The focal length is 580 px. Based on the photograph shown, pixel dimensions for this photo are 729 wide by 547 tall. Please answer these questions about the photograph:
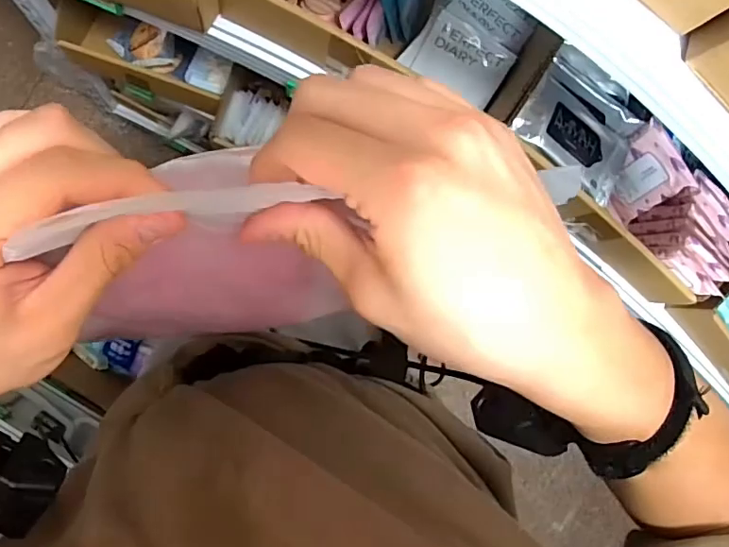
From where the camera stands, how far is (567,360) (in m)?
0.198

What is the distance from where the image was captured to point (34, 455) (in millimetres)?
239

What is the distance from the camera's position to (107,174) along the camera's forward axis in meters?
0.171

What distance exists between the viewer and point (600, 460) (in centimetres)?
24.3

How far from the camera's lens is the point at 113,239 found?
0.602 feet

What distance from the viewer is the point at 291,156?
0.612 feet

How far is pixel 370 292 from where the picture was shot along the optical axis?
0.203 metres

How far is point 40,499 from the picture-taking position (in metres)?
0.231

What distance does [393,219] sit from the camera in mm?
171
